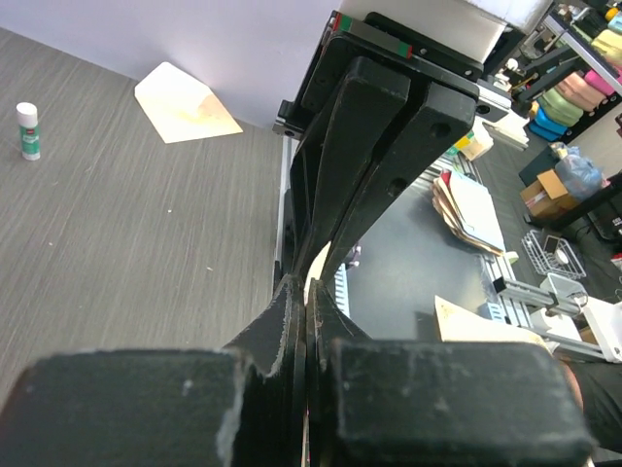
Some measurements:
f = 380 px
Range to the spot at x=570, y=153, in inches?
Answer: The spot at x=570, y=153 sits about 123.2 in away.
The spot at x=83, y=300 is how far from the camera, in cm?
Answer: I'd say 43.9 cm.
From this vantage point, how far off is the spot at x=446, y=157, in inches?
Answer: It's 42.2 in away.
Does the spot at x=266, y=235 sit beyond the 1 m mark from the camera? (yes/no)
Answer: no
